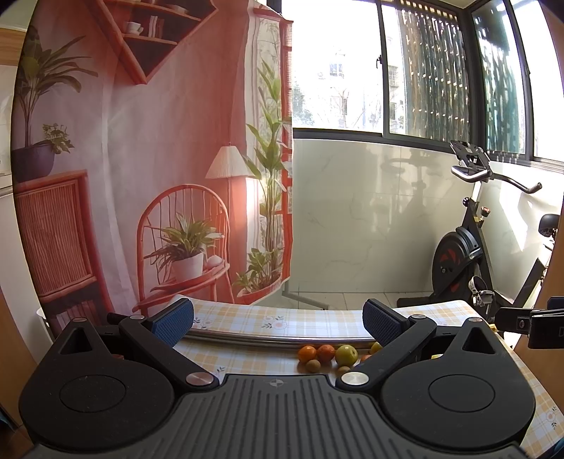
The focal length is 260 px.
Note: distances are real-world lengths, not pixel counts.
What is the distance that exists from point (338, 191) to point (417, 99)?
3.081 ft

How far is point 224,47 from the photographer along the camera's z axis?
79.9 cm

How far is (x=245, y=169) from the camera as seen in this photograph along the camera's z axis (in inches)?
41.61

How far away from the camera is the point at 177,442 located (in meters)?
0.038

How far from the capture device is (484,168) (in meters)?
1.013

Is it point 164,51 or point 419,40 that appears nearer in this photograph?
point 164,51

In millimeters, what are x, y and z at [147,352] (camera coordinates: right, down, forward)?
(-41, 36, 70)

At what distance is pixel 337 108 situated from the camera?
1.491 meters

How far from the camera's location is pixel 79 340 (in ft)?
0.243

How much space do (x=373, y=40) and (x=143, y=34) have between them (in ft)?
4.826

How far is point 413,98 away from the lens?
1476 millimetres

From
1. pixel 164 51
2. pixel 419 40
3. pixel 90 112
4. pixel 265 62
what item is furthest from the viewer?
pixel 419 40

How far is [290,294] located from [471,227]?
44.22 inches

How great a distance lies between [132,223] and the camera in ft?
2.233

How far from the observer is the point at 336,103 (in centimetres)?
148.1

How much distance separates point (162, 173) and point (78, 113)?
33.1 centimetres

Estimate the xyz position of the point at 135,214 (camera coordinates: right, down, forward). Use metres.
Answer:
(-0.411, -0.071, 0.685)

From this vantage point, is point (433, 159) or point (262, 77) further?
point (433, 159)

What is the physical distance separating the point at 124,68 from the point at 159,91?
0.470 feet

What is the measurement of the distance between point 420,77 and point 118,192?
6.387ft

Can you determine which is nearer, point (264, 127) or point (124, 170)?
point (124, 170)

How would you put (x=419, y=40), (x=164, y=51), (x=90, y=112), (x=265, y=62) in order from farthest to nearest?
(x=419, y=40) → (x=265, y=62) → (x=164, y=51) → (x=90, y=112)

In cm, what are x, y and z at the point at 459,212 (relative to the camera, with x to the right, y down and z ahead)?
(124.7, -18.2, 149.2)
